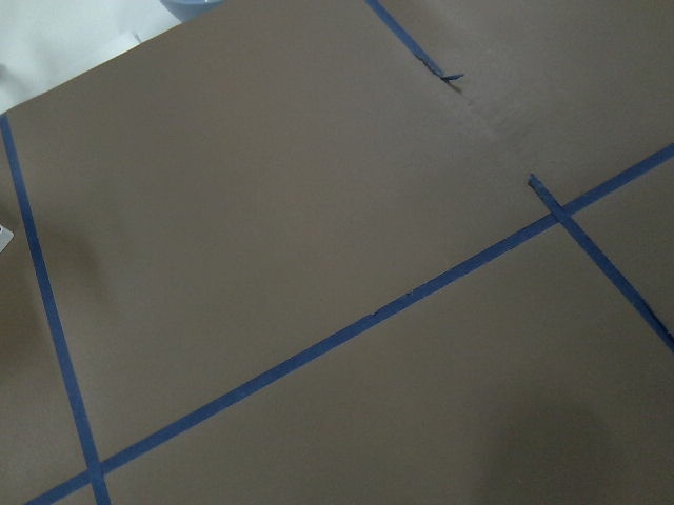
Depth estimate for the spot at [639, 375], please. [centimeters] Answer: 32.9
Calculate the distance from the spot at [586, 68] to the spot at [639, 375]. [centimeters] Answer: 26.6
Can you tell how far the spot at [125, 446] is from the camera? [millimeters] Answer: 363
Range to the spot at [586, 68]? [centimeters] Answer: 43.1
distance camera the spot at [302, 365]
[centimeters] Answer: 36.6
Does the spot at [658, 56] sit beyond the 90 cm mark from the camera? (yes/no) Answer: no
